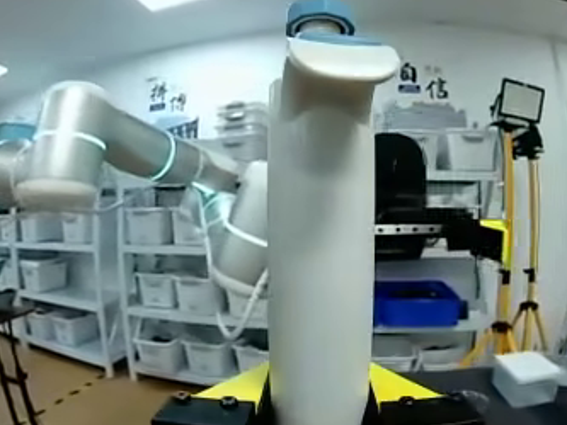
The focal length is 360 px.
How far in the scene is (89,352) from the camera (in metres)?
2.343

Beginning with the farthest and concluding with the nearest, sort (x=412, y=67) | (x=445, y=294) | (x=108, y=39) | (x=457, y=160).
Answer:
(x=108, y=39)
(x=412, y=67)
(x=445, y=294)
(x=457, y=160)

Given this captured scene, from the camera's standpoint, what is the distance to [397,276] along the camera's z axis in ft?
7.636

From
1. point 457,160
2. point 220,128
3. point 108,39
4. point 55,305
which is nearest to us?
point 457,160

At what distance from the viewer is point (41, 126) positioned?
0.428 meters

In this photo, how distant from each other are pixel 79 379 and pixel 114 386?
1.072ft

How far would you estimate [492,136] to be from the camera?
5.561 feet

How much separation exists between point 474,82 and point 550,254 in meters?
1.377

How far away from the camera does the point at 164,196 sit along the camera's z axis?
2.683m

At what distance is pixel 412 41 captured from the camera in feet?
7.699

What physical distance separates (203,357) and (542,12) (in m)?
3.374

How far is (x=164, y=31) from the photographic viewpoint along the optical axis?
8.375ft

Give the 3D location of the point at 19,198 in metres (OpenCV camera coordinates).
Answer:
(-0.394, -0.028, 0.427)

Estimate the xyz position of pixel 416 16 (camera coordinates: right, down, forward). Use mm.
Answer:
(943, -1489, 2261)

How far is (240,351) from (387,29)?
8.127ft

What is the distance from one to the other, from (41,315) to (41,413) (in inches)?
47.41

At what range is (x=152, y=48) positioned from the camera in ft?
9.211

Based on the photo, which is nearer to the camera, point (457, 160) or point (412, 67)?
point (457, 160)

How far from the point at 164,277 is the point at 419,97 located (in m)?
2.121

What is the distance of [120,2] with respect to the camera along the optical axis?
2.054 metres

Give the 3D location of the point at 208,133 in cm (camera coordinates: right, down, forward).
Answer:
(-57.7, -60.6, 266.6)

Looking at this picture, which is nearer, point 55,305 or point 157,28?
point 157,28

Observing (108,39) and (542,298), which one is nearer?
(542,298)
